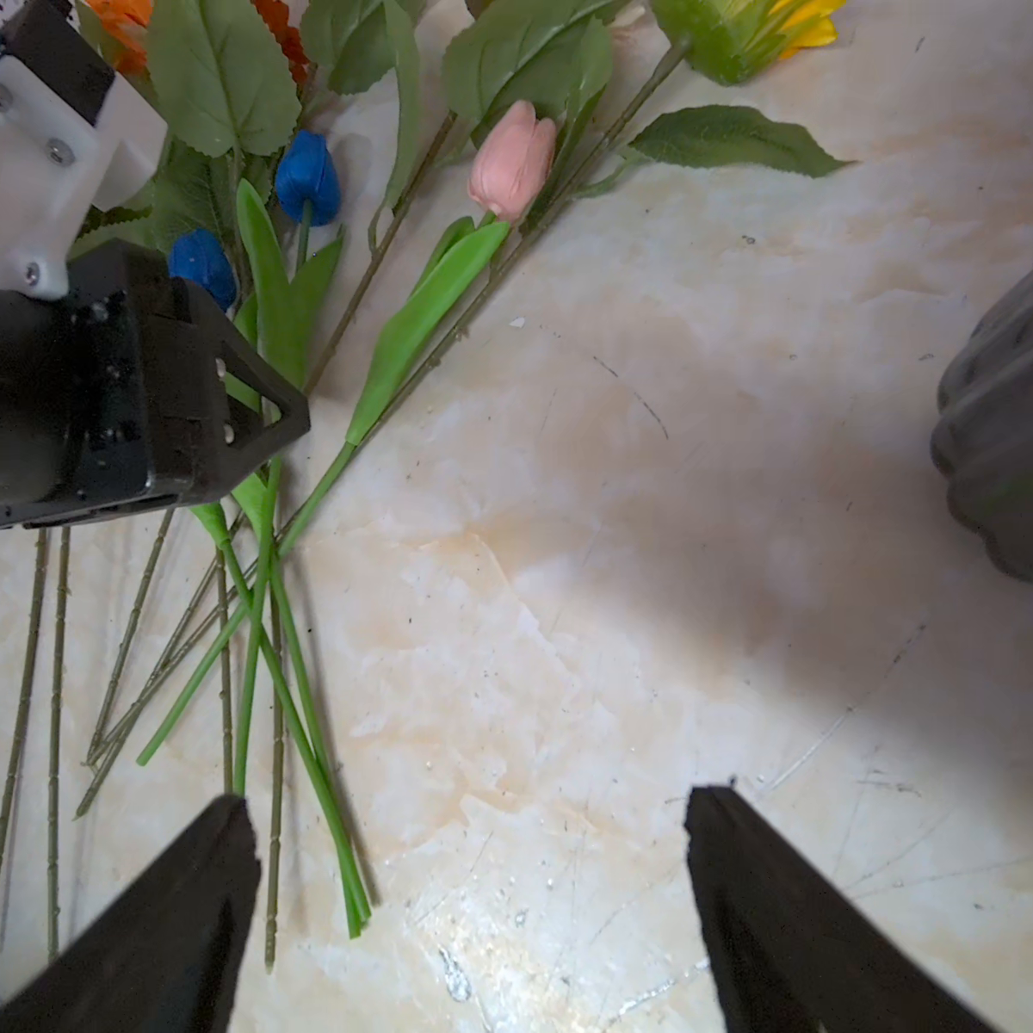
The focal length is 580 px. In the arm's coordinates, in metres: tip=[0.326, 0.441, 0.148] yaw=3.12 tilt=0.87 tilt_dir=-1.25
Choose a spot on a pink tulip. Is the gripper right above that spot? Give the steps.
Pink tulip: at (515, 156)
Where the gripper would land: (603, 778)
Error right in the picture ≈ -0.014 m
Error up in the picture ≈ 0.236 m
Picture right, in the arm's axes = (cos(yaw), sin(yaw)) = (cos(3.12), sin(3.12)) = (-1.000, 0.022)
Picture up, in the arm's axes = (-sin(yaw), cos(yaw)) = (-0.022, -1.000)
Move = error right * picture right + error up * picture up = -0.014 * (-1.000, 0.022) + 0.236 * (-0.022, -1.000) = (0.009, -0.236) m
Target = tip + move = (0.326, 0.441) + (0.009, -0.236) = (0.335, 0.205) m
Distance to move = sqrt(0.009^2 + (-0.236)^2) = 0.236 m
Lined up (within 0.02 m)? 0.236 >= 0.02, so no
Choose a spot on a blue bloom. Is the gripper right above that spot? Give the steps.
Blue bloom: at (308, 181)
Where the gripper would land: (603, 778)
Error right in the picture ≈ -0.127 m
Error up in the picture ≈ 0.268 m
Picture right, in the arm's axes = (cos(yaw), sin(yaw)) = (cos(3.12), sin(3.12)) = (-1.000, 0.022)
Picture up, in the arm's axes = (-sin(yaw), cos(yaw)) = (-0.022, -1.000)
Move = error right * picture right + error up * picture up = -0.127 * (-1.000, 0.022) + 0.268 * (-0.022, -1.000) = (0.121, -0.271) m
Target = tip + move = (0.326, 0.441) + (0.121, -0.271) = (0.447, 0.170) m
Distance to move = sqrt(0.121^2 + (-0.271)^2) = 0.297 m
Lined up (within 0.02 m)? 0.297 >= 0.02, so no
